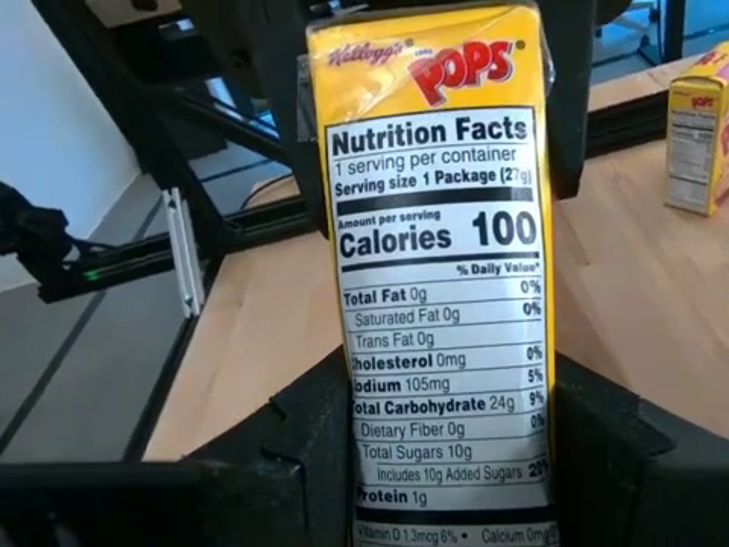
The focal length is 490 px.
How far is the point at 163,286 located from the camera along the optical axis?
71.0 centimetres

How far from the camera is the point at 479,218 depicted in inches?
3.11

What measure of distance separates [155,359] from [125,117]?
0.876 ft

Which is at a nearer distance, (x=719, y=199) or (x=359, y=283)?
(x=359, y=283)

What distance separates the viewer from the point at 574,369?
0.085 m

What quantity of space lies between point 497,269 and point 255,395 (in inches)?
15.99

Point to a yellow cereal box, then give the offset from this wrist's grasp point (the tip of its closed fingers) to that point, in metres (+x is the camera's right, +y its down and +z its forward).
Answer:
[433,260], offset (-0.007, -0.021, -0.028)

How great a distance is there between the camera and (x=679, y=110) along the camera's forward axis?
0.386m

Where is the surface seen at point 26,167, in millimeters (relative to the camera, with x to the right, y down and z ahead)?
(-1770, -554, 2690)

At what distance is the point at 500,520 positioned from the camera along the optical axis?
79 mm

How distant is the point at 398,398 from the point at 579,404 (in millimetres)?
28

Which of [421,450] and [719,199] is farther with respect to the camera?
[719,199]

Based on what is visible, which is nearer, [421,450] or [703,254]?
[421,450]

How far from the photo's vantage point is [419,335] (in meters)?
0.081

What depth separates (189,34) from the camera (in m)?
0.158

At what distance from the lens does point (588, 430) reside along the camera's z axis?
0.227 ft

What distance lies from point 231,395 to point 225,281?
19.0 centimetres

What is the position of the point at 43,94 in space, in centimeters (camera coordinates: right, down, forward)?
(-178.5, -99.4, 284.7)
